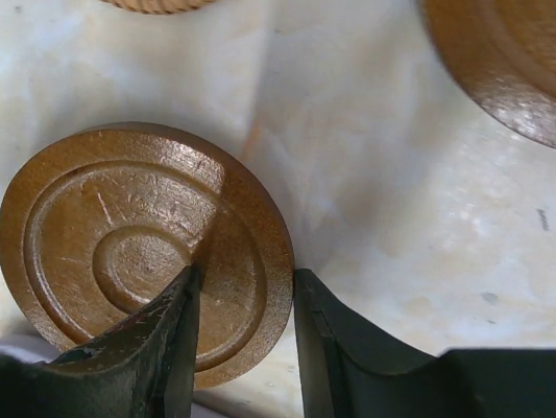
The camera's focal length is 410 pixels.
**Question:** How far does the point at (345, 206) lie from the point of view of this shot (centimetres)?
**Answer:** Its depth is about 13.5 centimetres.

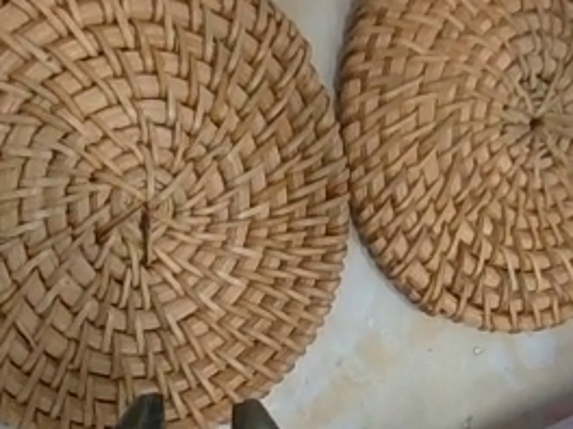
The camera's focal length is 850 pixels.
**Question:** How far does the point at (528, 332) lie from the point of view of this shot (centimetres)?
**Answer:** Its depth is about 22.2 centimetres.

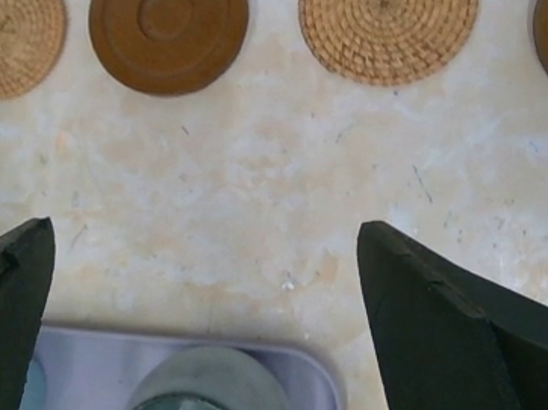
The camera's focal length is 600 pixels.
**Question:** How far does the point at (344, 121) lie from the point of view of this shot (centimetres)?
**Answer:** Its depth is about 37.0 centimetres.

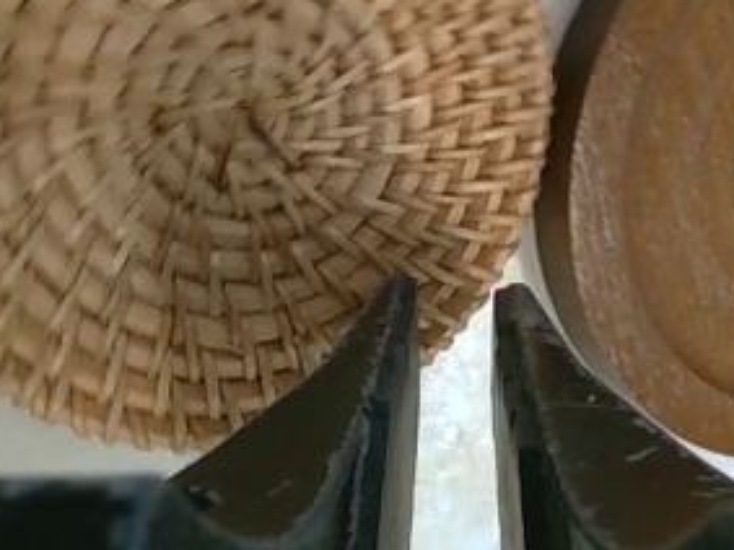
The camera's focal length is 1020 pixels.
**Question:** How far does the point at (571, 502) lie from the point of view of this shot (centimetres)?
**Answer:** Its depth is about 7.4 centimetres.

